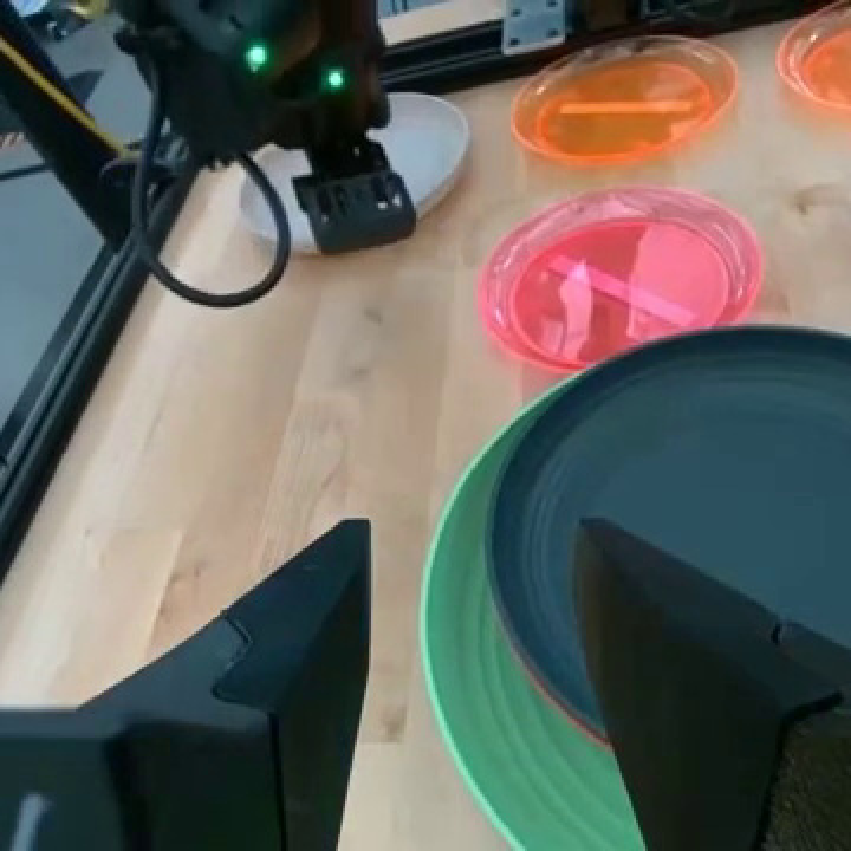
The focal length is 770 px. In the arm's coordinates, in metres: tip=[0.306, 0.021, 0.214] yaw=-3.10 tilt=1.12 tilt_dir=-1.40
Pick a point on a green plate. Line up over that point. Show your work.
Green plate: at (542, 776)
Spot straight below the gripper: below the image
Offset right in the image: about -0.013 m
Offset up in the image: about 0.034 m
Image right, in the arm's axes = (cos(yaw), sin(yaw)) = (cos(-3.10), sin(-3.10)) = (-0.999, -0.042)
Image up, in the arm's axes = (-sin(yaw), cos(yaw)) = (0.042, -0.999)
Move = offset right * image right + offset up * image up = -0.013 * (-0.999, -0.042) + 0.034 * (0.042, -0.999) = (0.014, -0.033) m
Target = tip + move = (0.306, 0.021) + (0.014, -0.033) = (0.320, -0.012) m
Distance to move = sqrt(0.014^2 + (-0.033)^2) = 0.036 m
Already lined up (within 0.02 m)? 0.036 >= 0.02, so no
